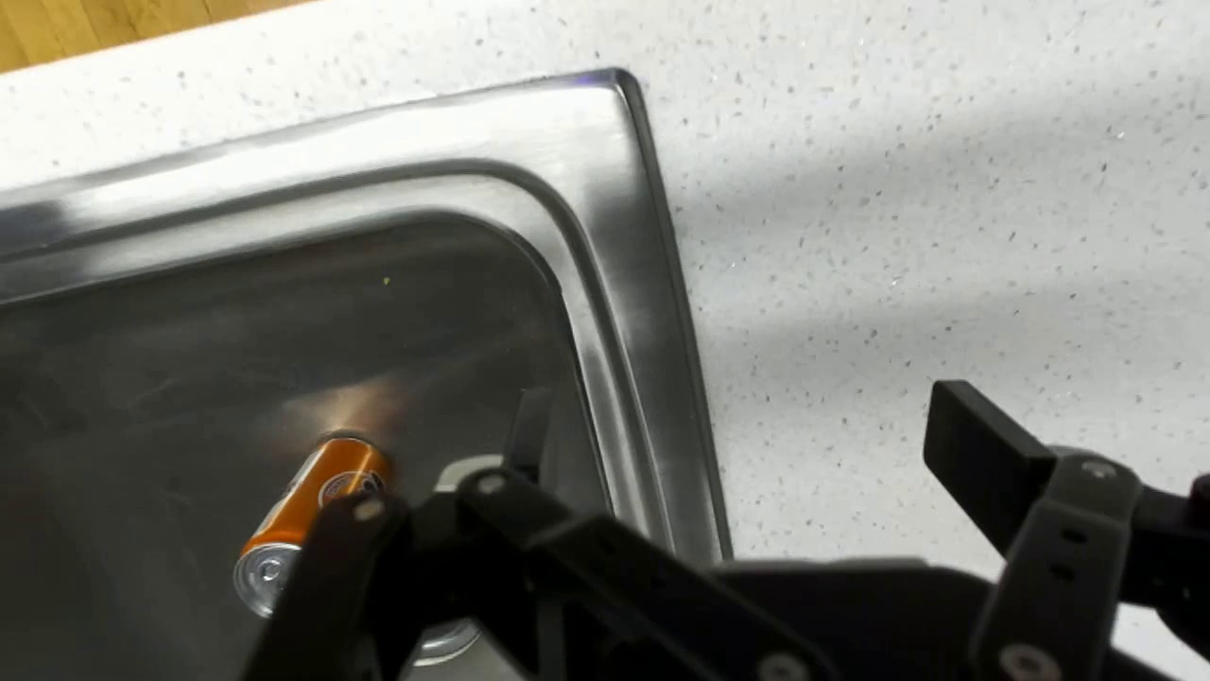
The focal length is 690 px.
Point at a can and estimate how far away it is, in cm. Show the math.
Pixel: (316, 487)
Edges: (238, 595), (370, 444)
Size in pixels = sqrt((370 - 238)^2 + (595 - 444)^2) = 201 px
True size ≈ 11.2 cm
Depth = focal length * true size / size in pixels = 690 * 11.2 / 201 = 38.4 cm
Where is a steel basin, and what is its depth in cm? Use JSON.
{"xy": [424, 350], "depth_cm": 42.7}
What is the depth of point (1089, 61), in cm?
25.3
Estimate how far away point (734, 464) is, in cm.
31.1
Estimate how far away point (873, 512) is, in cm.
32.1
